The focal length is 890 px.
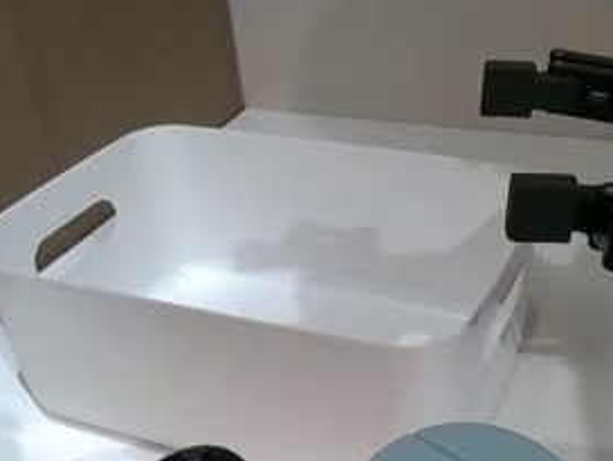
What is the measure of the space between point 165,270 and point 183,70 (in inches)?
10.30

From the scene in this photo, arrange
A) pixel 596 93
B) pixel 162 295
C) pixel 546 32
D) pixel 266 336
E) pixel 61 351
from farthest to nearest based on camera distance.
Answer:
pixel 546 32
pixel 162 295
pixel 61 351
pixel 266 336
pixel 596 93

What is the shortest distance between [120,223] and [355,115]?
348 mm

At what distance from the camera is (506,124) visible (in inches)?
33.68

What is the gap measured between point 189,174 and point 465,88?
0.322m

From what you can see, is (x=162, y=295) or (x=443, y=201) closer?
(x=443, y=201)

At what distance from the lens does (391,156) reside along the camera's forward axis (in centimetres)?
58.1

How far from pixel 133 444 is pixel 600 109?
0.355 metres

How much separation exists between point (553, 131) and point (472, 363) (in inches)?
17.95

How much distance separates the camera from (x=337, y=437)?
45.2 centimetres

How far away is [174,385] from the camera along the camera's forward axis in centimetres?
48.3

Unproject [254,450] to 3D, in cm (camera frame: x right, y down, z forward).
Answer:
(-2.7, 12.0, 48.9)

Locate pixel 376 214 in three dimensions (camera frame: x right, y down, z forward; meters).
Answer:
(0.049, -0.011, 0.609)

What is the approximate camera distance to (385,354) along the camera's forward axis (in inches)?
15.95

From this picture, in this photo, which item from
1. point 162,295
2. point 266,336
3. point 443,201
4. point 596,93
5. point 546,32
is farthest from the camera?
point 546,32

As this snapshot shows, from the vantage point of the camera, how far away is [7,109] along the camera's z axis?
0.669 m

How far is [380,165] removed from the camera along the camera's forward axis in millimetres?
588

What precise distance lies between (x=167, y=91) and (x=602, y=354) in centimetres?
47.4

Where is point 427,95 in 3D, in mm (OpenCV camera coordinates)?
(121, -133, 870)

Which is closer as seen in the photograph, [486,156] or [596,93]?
[596,93]

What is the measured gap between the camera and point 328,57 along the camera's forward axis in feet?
2.933

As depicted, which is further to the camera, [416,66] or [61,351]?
[416,66]

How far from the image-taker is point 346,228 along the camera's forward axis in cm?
62.4
